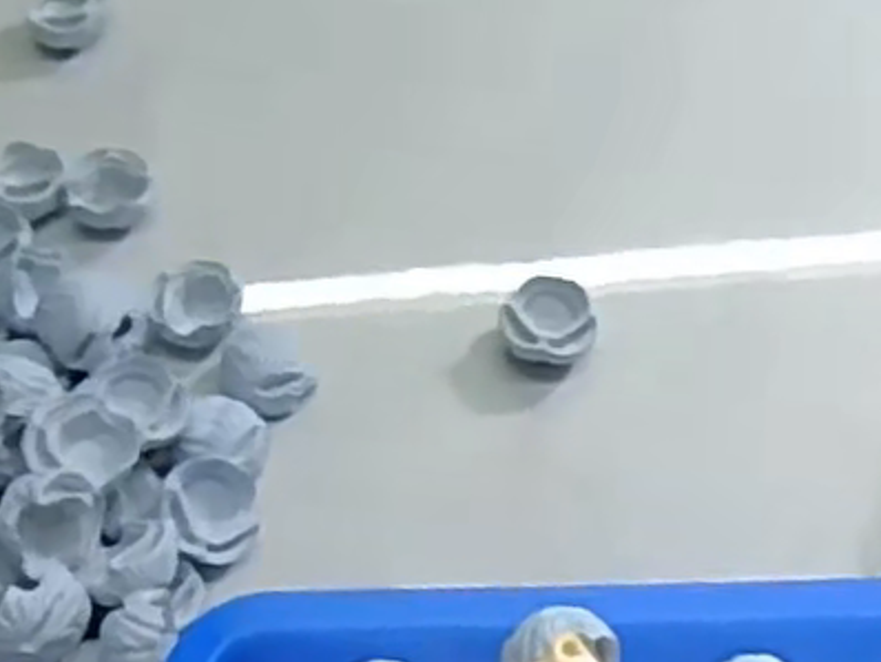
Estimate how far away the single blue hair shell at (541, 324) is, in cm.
35.6
